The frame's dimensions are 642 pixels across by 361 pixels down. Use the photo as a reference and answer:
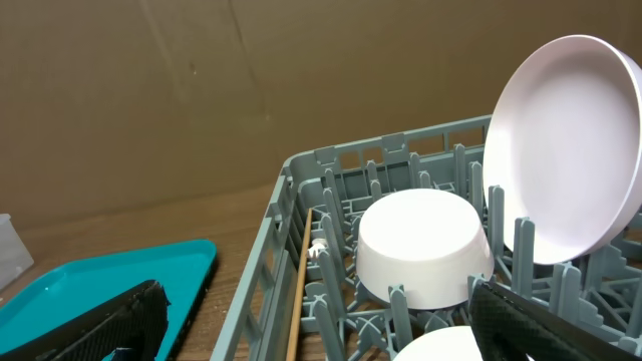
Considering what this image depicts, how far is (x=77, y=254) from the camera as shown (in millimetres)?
575

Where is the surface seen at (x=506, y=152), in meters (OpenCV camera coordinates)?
(0.200, -0.028, 0.345)

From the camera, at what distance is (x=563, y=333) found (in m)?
0.063

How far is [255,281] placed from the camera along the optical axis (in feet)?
0.831

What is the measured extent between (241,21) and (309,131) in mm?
216

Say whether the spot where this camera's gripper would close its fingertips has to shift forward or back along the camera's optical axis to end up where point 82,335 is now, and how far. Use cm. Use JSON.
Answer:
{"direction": "back", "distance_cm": 3.2}

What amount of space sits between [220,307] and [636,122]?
40.5 cm

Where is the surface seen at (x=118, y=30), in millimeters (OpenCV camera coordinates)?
(-339, -253, 548)

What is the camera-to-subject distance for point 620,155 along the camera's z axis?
0.727 ft

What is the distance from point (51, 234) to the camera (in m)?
0.689

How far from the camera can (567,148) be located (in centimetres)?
27.1

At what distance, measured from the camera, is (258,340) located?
238 mm

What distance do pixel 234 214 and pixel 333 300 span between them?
0.332 meters

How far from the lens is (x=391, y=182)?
1.542 ft

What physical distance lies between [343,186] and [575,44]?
30.4 cm

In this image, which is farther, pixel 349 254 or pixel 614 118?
pixel 349 254

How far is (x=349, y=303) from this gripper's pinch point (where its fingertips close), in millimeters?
251

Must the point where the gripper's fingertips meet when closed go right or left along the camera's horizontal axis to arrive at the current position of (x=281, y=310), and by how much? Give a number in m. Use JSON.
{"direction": "left", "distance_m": 0.033}

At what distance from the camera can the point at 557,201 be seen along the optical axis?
0.908 feet

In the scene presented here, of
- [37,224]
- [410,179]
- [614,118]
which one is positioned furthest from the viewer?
[37,224]

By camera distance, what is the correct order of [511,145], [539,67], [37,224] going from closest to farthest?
1. [539,67]
2. [511,145]
3. [37,224]

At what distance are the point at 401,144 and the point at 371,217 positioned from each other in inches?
7.34

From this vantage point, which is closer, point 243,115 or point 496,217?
point 496,217

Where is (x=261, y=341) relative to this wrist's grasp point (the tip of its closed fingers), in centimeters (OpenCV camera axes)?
(-4.2, 8.6, 14.6)

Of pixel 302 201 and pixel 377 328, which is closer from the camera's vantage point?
pixel 377 328

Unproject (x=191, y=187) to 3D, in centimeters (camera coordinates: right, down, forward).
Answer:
(-26.3, 1.6, 67.3)

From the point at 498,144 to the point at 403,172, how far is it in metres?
0.136
